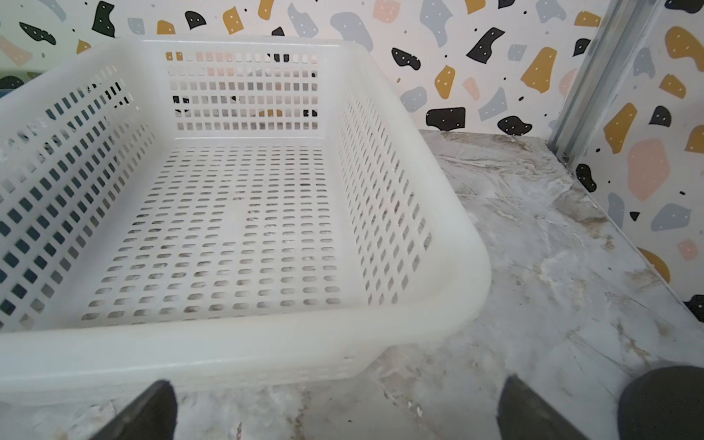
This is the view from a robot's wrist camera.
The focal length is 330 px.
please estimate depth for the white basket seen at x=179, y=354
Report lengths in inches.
4.0
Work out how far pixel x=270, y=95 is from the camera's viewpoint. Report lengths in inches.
14.2
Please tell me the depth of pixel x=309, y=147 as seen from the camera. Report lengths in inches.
15.2
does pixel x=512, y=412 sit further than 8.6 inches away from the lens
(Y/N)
N
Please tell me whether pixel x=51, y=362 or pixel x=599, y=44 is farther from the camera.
pixel x=599, y=44
